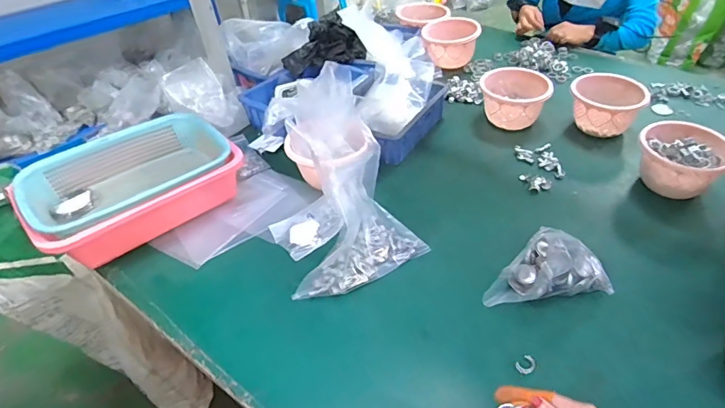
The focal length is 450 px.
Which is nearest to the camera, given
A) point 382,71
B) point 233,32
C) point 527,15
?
point 382,71

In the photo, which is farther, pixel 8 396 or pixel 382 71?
pixel 8 396

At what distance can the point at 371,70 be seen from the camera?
105.5cm

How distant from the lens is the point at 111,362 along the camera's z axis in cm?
125.2

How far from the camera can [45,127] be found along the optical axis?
2190mm

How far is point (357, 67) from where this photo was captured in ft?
3.53

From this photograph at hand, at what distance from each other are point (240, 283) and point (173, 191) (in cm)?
19.9

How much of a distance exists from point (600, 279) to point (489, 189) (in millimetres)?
281

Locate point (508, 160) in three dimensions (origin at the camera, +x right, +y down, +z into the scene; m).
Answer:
(0.299, -0.088, 0.874)

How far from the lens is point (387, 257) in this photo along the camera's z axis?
0.68m

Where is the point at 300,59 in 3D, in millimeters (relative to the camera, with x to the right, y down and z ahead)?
(-139, -337, 1075)

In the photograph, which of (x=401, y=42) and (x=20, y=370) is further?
(x=20, y=370)

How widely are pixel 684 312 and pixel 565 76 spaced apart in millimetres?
736

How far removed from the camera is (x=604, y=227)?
71.6cm

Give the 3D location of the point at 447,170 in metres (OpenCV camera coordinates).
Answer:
(0.172, -0.066, 0.866)

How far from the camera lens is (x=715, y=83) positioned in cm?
105.4

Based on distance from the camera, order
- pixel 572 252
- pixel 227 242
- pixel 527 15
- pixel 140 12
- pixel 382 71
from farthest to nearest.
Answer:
pixel 140 12 → pixel 527 15 → pixel 382 71 → pixel 227 242 → pixel 572 252

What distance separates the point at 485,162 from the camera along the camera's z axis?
2.893 feet

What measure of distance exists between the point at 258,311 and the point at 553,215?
0.51 metres

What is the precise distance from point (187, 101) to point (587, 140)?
83.2 cm

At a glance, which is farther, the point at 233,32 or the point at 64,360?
the point at 64,360

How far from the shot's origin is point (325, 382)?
547 millimetres

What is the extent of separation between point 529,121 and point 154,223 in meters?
0.74
